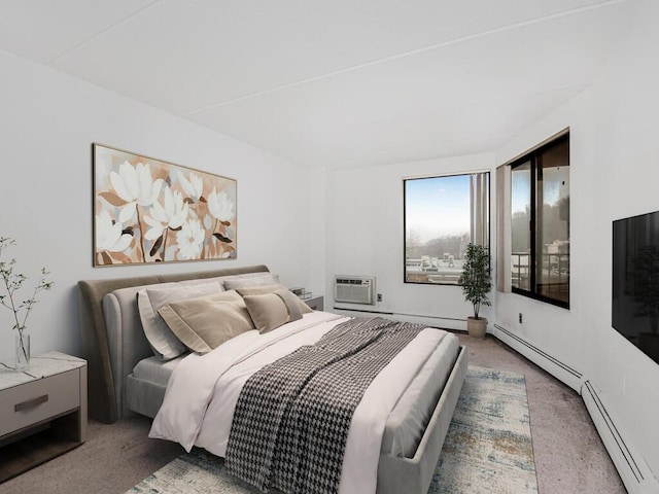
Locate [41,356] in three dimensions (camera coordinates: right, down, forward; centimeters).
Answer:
(-191, 73, 235)

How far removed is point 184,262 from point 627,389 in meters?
3.52

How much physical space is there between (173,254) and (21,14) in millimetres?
1955

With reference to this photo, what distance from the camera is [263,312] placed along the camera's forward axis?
2.92 m

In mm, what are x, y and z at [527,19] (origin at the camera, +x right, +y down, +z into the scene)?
(1091, -1256, 1951)

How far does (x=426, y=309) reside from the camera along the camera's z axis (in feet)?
17.3

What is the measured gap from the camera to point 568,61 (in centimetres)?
243

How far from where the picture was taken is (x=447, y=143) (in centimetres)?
433

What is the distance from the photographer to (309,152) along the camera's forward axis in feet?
15.7

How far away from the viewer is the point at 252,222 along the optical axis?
4.38 meters

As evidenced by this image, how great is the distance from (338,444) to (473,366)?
2480 mm

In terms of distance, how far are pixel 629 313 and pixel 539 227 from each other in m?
2.05

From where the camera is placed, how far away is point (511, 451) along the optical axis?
7.16 feet

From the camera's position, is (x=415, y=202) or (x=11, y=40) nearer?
(x=11, y=40)

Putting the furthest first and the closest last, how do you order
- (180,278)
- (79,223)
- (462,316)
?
(462,316), (180,278), (79,223)

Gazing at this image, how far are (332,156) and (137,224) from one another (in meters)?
2.83

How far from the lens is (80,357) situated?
2.62 metres

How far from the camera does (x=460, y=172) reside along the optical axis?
501cm

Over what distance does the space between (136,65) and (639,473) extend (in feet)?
12.4

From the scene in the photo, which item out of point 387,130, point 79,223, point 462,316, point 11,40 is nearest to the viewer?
point 11,40

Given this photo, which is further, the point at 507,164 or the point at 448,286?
the point at 448,286

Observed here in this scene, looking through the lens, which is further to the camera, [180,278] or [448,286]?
[448,286]

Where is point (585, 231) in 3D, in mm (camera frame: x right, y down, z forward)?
(2136, -133, 2959)
